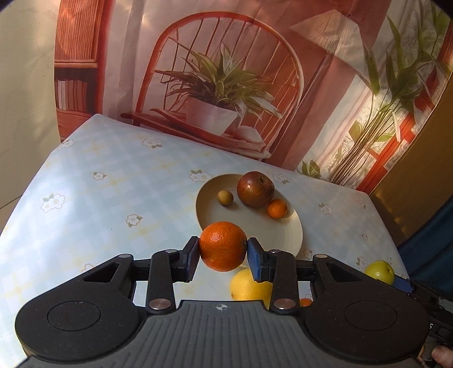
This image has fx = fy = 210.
**If the green apple at (379,270) is struck on the side facing toward the red apple at (255,188), which way does it get knocked from the camera's view, left or right?**
right

**Switching sharp focus from the green apple at (379,270) to the red apple at (255,188), should the focus distance move farther or nearer?**
farther

